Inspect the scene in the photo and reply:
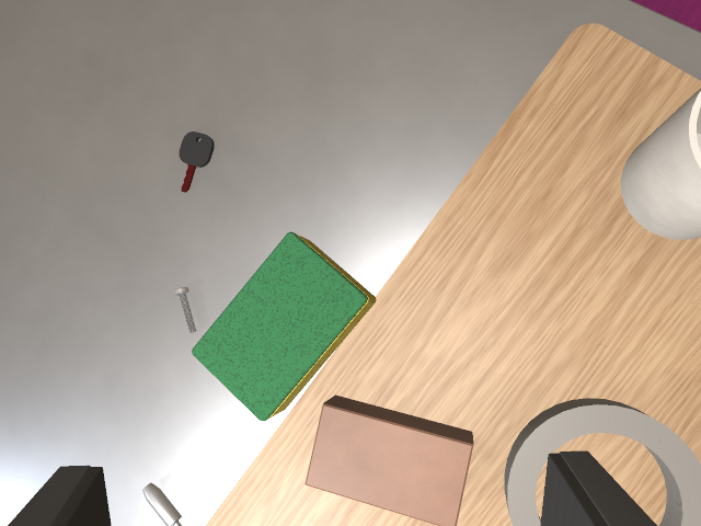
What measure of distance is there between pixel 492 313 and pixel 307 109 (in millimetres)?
188

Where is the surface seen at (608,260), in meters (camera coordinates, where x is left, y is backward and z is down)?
(-0.158, -0.339, -0.002)

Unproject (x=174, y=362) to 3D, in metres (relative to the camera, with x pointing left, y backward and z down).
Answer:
(0.124, -0.392, 0.070)

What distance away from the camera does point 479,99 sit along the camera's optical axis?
365 millimetres

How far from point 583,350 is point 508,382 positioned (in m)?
0.049

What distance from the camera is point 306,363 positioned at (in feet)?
1.082

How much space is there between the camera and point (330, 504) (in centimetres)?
36.0

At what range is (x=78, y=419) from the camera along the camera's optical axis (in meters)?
0.403

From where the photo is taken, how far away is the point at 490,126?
1.190 ft

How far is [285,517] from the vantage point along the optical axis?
0.365m

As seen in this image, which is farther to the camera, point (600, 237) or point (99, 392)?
point (99, 392)

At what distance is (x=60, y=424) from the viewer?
0.405m

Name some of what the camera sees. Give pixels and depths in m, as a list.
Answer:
- bolt [186,307]: 0.387 m
- sponge [283,326]: 0.334 m
- plug [161,505]: 0.372 m
- block [391,460]: 0.320 m
- key [195,155]: 0.398 m

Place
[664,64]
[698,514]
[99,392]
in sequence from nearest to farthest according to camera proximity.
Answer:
[698,514]
[664,64]
[99,392]

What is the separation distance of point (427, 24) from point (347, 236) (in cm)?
15.4

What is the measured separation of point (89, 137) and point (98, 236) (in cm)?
7.7

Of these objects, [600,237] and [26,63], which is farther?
[26,63]

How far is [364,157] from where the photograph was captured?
377 mm
